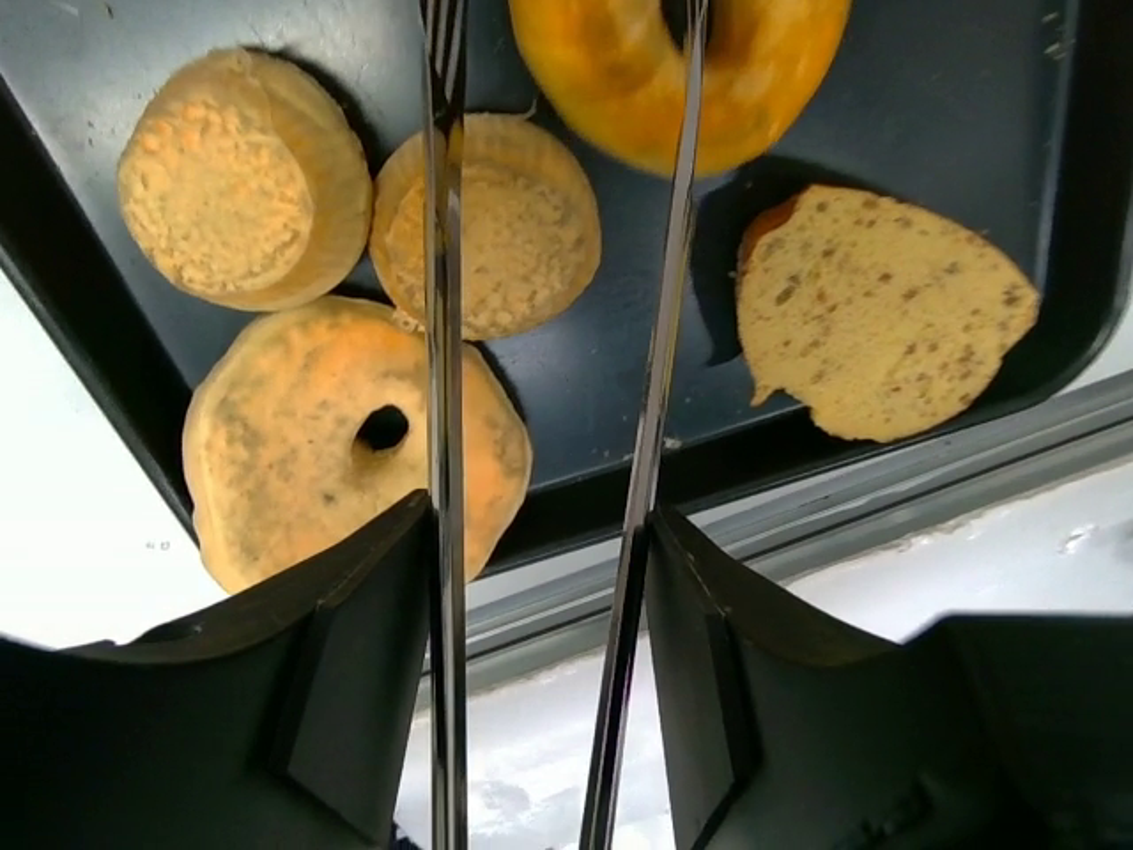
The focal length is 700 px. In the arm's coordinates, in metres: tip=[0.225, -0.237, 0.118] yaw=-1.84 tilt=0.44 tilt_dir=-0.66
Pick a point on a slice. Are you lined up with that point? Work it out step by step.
Slice: at (886, 312)
Going straight down, the gripper lands at: (496, 340)
Gap right in the image ≈ 0.129 m
Gap up in the image ≈ 0.013 m
Image right, in the arm's axes = (cos(yaw), sin(yaw)) = (cos(-1.84), sin(-1.84)) = (-0.266, -0.964)
Image up, in the arm's axes = (-sin(yaw), cos(yaw)) = (0.964, -0.266)
Move = gap right × image right + gap up × image up = 0.129 × (-0.266, -0.964) + 0.013 × (0.964, -0.266) = (-0.022, -0.128) m
New position = tip + move = (0.225, -0.237) + (-0.022, -0.128) = (0.203, -0.365) m
Length of the move = √((-0.022)² + (-0.128)²) = 0.130 m
Lined up (within 0.02 m)? 0.130 ≥ 0.02, so no
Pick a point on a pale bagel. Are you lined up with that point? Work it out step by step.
Pale bagel: at (300, 443)
Going straight down, the gripper lands at: (496, 340)
Gap right in the image ≈ -0.063 m
Gap up in the image ≈ -0.016 m
Image right, in the arm's axes = (cos(yaw), sin(yaw)) = (cos(-1.84), sin(-1.84)) = (-0.266, -0.964)
Image up, in the arm's axes = (-sin(yaw), cos(yaw)) = (0.964, -0.266)
Move = gap right × image right + gap up × image up = -0.063 × (-0.266, -0.964) + (-0.016) × (0.964, -0.266) = (0.001, 0.065) m
New position = tip + move = (0.225, -0.237) + (0.001, 0.065) = (0.226, -0.172) m
Length of the move = √(0.001² + 0.065²) = 0.065 m
Lined up (within 0.02 m)? 0.065 ≥ 0.02, so no
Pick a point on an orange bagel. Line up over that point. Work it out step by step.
Orange bagel: at (602, 69)
Going straight down, the gripper lands at: (496, 340)
Gap right in the image ≈ 0.027 m
Gap up in the image ≈ 0.084 m
Image right, in the arm's axes = (cos(yaw), sin(yaw)) = (cos(-1.84), sin(-1.84)) = (-0.266, -0.964)
Image up, in the arm's axes = (-sin(yaw), cos(yaw)) = (0.964, -0.266)
Move = gap right × image right + gap up × image up = 0.027 × (-0.266, -0.964) + 0.084 × (0.964, -0.266) = (0.074, -0.048) m
New position = tip + move = (0.225, -0.237) + (0.074, -0.048) = (0.299, -0.285) m
Length of the move = √(0.074² + (-0.048)²) = 0.088 m
Already lined up (within 0.02 m)? 0.088 ≥ 0.02, so no
